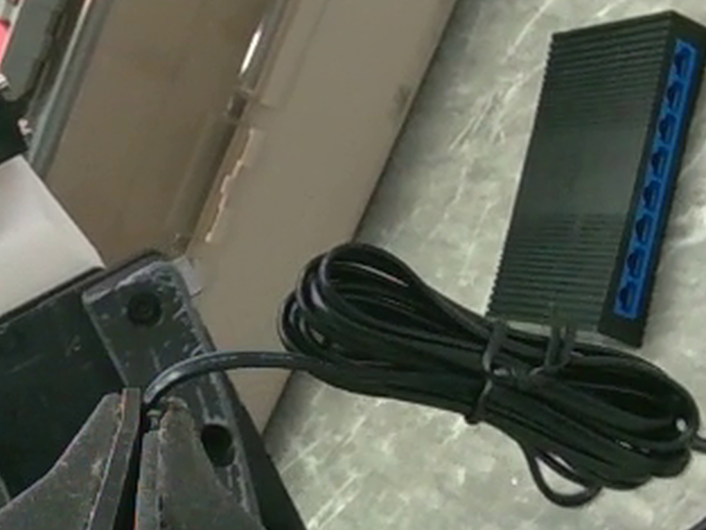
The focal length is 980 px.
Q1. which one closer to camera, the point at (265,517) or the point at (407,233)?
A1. point at (265,517)

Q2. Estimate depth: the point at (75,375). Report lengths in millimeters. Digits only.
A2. 208

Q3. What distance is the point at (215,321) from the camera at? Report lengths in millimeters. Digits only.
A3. 566

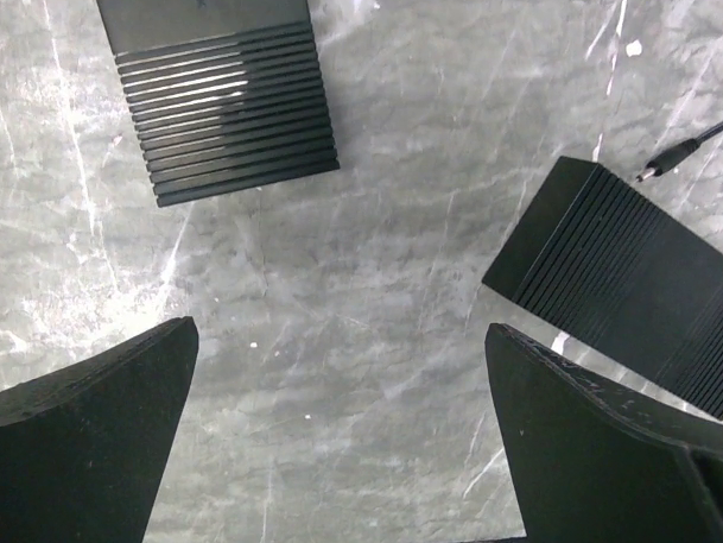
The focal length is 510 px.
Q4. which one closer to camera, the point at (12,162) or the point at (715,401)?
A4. point at (12,162)

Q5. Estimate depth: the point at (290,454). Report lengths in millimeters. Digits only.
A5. 245

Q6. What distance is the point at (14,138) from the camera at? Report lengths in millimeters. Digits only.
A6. 187

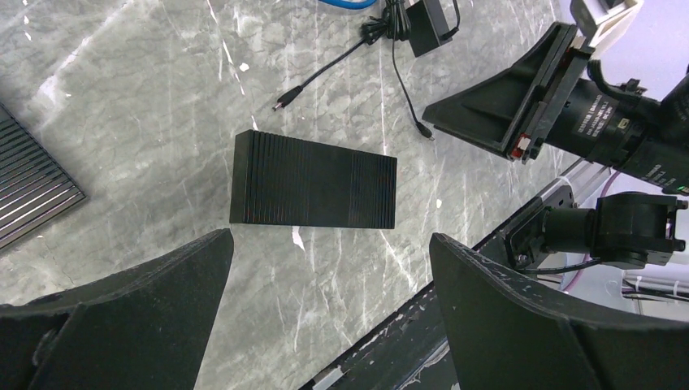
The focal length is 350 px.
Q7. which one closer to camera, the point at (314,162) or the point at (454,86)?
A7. point at (314,162)

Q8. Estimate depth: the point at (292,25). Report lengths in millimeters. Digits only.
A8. 294

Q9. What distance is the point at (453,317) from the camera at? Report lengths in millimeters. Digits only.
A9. 117

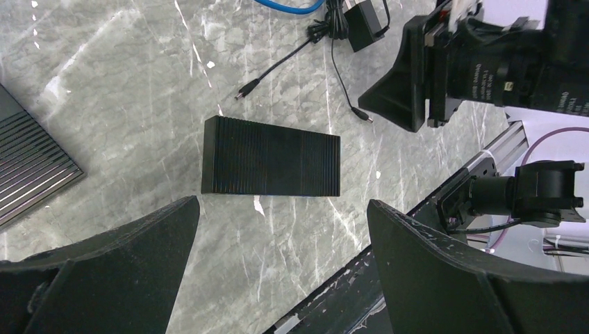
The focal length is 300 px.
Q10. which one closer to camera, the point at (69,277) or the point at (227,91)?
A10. point at (69,277)

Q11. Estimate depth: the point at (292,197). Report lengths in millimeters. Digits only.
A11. 319

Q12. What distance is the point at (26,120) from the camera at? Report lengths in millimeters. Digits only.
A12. 184

